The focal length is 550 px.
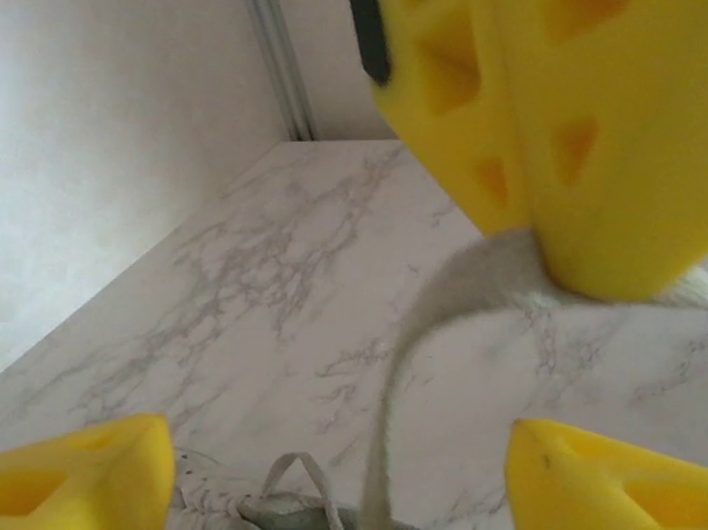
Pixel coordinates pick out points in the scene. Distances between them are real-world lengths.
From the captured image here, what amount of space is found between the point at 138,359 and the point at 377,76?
485 millimetres

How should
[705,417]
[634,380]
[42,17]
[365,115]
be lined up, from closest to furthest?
[705,417] < [634,380] < [42,17] < [365,115]

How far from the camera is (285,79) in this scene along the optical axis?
2.742ft

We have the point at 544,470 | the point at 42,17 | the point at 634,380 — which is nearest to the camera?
the point at 544,470

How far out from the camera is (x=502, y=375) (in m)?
0.384

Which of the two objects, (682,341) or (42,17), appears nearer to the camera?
(682,341)

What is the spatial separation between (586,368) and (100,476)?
14.17 inches

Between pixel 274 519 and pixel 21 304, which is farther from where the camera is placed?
pixel 21 304

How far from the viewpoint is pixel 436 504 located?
31.8cm

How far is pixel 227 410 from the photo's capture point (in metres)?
0.420

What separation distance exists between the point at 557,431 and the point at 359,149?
0.706 m

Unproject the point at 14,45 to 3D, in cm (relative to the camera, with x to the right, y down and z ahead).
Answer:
(-32.5, -21.0, 51.2)

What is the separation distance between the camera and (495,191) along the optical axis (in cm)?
6.1

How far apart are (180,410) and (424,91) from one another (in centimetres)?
41.6

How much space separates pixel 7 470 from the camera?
7.0cm

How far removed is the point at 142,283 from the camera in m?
0.610

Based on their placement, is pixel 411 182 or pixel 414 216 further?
pixel 411 182

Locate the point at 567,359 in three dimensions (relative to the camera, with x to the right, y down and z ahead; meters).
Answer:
(0.147, 0.065, 0.381)

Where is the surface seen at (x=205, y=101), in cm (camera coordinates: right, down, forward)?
(-19.8, -21.8, 72.7)

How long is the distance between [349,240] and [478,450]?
11.35 inches

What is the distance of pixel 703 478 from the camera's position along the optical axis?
0.236ft

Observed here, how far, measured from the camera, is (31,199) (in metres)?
0.543

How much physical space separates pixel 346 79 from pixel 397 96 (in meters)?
0.779
